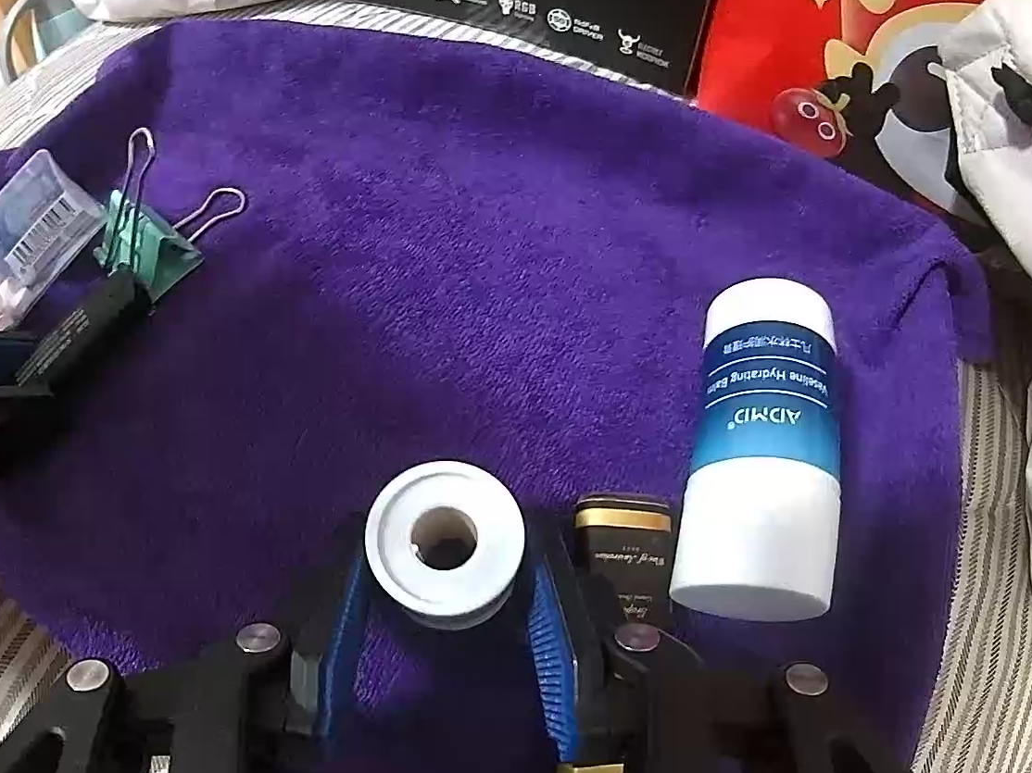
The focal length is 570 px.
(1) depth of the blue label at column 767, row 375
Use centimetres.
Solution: 10.9 centimetres
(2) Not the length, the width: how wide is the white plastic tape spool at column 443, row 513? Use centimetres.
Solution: 2.9 centimetres
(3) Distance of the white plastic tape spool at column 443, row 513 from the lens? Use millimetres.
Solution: 102 millimetres
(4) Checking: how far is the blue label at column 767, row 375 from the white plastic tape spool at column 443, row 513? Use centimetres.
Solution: 7.5 centimetres
